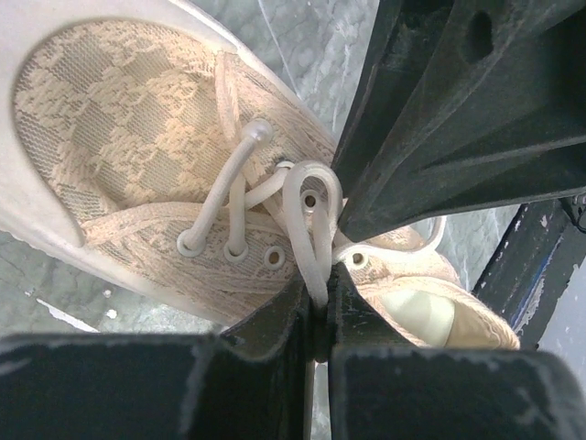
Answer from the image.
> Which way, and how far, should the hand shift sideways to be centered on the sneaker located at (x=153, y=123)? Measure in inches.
That's 2.2 inches to the left.
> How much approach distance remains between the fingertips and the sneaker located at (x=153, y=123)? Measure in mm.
Close to 24 millimetres.
